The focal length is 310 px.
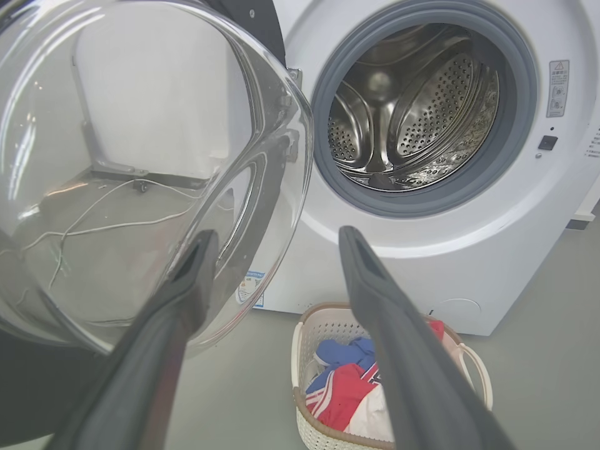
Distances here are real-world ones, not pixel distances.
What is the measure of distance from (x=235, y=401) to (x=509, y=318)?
0.70 metres

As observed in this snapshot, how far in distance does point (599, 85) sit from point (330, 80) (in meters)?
0.37

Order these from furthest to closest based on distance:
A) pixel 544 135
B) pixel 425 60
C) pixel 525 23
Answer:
1. pixel 425 60
2. pixel 544 135
3. pixel 525 23

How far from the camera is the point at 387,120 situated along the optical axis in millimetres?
839

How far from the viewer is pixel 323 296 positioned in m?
0.68

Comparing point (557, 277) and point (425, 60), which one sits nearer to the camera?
point (425, 60)

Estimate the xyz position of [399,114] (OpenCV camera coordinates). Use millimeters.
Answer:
(268, -302, 831)

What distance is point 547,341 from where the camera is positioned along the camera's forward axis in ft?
2.46

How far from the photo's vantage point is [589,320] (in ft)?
2.67

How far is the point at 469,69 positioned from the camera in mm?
762

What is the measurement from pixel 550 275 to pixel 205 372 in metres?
1.04

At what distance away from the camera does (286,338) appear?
690mm

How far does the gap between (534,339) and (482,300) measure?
0.822 feet

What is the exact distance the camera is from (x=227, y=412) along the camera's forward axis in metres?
0.56

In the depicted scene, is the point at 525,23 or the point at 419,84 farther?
the point at 419,84

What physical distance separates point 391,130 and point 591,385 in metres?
0.75

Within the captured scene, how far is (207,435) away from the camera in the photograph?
0.53m

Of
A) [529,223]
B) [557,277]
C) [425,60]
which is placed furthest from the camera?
[557,277]

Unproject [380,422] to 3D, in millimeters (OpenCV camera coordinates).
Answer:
(119, 294, 461)

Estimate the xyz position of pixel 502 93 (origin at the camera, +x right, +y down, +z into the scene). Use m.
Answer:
(0.307, -0.201, 0.460)

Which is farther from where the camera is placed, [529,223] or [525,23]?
[529,223]

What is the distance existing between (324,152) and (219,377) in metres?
0.48

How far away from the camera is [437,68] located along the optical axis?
0.77 m
